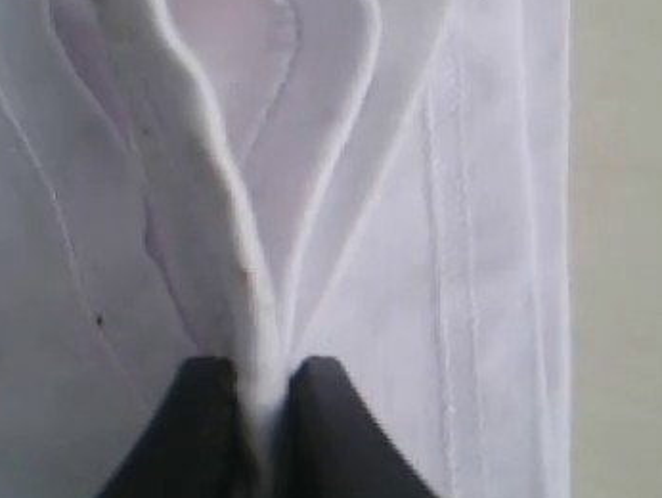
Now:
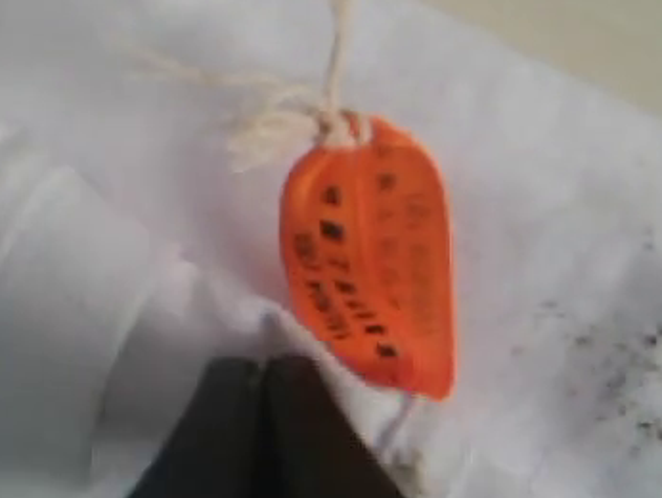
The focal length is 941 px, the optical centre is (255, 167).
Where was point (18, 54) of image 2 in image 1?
out of view
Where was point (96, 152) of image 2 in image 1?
out of view
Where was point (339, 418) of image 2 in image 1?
on the gripper
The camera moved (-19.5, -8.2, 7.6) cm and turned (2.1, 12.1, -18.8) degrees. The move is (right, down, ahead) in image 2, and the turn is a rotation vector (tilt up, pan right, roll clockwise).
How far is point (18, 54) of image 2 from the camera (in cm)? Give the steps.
Match in image 1: out of view, so can't triangulate
Depth by eye ≈ 14.6 cm
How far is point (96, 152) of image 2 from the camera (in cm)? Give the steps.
Match in image 1: out of view, so can't triangulate
Depth by eye ≈ 14.4 cm
